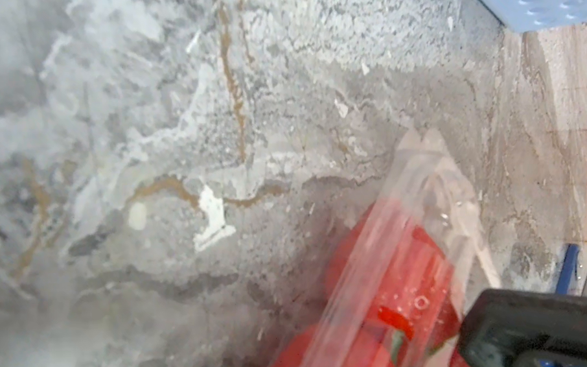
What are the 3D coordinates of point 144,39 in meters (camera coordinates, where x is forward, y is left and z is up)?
(0.093, 0.030, 0.027)

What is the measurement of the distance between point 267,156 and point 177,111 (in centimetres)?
2.8

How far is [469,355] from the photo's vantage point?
106mm

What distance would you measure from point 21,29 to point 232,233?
2.20 inches

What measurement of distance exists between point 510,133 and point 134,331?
0.828 ft

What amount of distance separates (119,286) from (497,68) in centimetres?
23.4

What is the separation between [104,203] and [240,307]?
42mm

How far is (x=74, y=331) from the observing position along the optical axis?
0.08 metres

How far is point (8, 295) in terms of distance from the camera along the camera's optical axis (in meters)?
0.07

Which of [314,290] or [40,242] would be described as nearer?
[40,242]

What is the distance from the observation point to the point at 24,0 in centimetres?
7.7

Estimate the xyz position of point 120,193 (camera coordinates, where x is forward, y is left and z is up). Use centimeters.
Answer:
(8.8, 3.4, -0.2)

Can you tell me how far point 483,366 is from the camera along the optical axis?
10.6 cm

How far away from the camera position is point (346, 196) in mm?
144

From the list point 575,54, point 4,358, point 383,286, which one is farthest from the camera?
point 575,54

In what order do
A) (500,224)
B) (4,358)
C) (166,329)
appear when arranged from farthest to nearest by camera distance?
(500,224)
(166,329)
(4,358)

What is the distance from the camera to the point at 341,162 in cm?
14.1

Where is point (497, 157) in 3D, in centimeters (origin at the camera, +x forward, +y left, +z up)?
(25.2, -11.9, 1.3)

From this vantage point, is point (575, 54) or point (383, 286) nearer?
point (383, 286)

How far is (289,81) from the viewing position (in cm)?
12.4

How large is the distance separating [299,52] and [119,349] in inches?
3.36

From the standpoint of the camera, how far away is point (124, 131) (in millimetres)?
89

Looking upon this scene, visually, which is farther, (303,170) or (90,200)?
(303,170)
